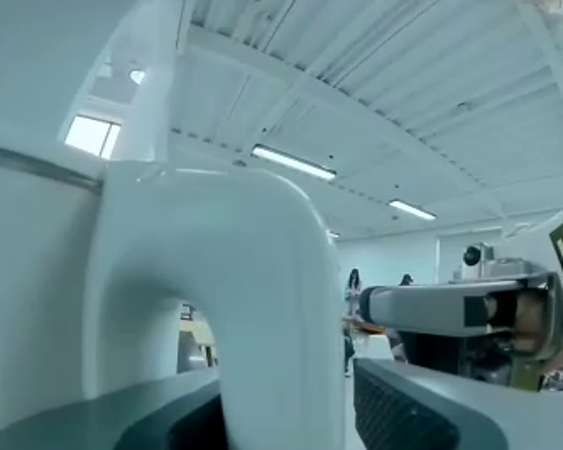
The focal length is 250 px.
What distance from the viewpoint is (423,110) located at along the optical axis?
91.98 inches

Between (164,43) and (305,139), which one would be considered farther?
(305,139)

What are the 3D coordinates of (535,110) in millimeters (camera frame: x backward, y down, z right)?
(-1738, -1198, 2524)

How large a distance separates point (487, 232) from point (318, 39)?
4744mm

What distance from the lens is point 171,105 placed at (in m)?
2.92

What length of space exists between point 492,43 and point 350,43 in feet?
3.76

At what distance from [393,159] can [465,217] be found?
2351mm

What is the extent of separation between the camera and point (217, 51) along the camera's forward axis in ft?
6.16

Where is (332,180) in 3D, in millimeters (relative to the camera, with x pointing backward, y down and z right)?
(-4430, -803, 892)

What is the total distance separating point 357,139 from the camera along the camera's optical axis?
312.0 centimetres

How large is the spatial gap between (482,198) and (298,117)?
3.36m

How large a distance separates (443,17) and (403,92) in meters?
0.88

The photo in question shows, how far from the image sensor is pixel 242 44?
1.97m

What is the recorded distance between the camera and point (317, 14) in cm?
159.7

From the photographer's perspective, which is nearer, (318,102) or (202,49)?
(202,49)

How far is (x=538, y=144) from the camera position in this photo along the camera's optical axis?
6.984 feet

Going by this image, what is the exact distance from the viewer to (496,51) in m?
1.39

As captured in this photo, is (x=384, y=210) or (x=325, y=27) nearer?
(x=325, y=27)

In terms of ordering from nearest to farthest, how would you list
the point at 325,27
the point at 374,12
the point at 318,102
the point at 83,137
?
the point at 374,12
the point at 325,27
the point at 318,102
the point at 83,137

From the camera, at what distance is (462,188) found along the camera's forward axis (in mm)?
3360

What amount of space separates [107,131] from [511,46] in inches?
243.02

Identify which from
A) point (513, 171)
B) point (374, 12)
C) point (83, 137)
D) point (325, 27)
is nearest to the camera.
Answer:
point (374, 12)

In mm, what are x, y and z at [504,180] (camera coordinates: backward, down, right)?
(-3076, -727, 3429)
